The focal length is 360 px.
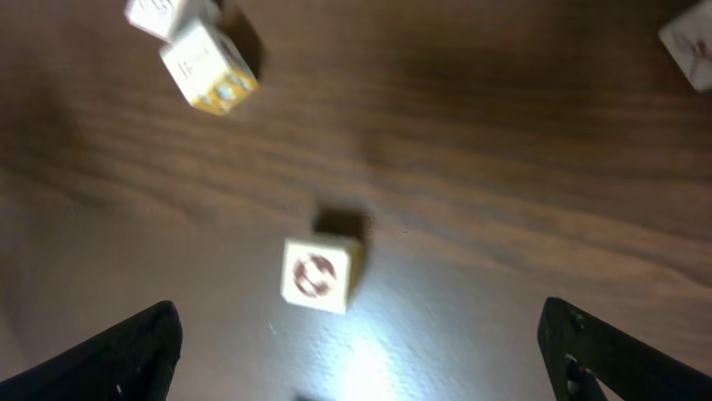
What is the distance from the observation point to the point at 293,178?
0.201 m

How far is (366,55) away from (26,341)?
0.301 meters

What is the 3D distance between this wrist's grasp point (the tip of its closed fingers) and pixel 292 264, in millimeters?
83

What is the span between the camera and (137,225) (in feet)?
0.744

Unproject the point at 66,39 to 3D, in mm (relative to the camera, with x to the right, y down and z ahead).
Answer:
(-188, -104, 234)

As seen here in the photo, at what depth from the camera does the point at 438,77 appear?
0.182m

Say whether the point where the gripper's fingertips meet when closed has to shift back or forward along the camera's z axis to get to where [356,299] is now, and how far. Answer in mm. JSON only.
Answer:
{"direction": "forward", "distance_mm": 101}

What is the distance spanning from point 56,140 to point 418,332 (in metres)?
0.262

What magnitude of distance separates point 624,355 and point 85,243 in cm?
28.5

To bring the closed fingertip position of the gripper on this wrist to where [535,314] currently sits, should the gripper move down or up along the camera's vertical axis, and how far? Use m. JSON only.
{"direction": "down", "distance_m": 0.022}

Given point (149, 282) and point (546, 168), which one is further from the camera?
point (149, 282)

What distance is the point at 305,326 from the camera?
203mm

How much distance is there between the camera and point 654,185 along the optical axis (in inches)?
6.37

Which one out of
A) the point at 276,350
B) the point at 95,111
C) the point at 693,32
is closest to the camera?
the point at 693,32

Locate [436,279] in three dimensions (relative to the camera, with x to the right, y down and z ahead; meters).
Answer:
(0.043, 0.041, 0.186)

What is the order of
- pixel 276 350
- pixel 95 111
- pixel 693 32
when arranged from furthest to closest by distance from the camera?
1. pixel 95 111
2. pixel 276 350
3. pixel 693 32

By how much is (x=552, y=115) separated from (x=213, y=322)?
21.8 centimetres

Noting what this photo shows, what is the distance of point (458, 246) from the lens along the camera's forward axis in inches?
7.18

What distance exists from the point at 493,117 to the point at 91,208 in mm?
251

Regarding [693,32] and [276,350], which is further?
[276,350]

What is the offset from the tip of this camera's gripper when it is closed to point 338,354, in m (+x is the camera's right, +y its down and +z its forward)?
(-0.008, 0.051, 0.105)

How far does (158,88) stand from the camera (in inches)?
8.62

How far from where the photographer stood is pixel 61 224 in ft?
0.790

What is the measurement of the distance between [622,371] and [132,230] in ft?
0.819

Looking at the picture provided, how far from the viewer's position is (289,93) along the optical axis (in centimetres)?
19.9

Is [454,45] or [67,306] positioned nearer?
[454,45]

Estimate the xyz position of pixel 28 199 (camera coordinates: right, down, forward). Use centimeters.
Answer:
(-22.4, 0.1, 24.7)
